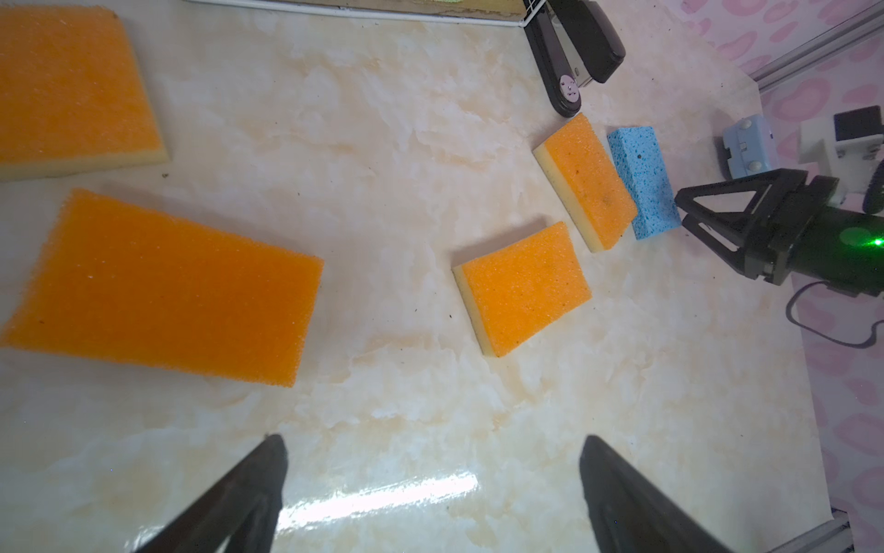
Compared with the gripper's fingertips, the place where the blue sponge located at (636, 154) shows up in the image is higher.
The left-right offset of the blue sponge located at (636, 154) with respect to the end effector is 242 millimeters to the right.
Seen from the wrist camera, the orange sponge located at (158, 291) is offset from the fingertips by 129 millimeters to the left.
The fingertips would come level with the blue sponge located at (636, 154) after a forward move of 310 millimeters.
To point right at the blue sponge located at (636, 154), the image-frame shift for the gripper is up.
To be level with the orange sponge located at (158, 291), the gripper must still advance 70 millimeters.
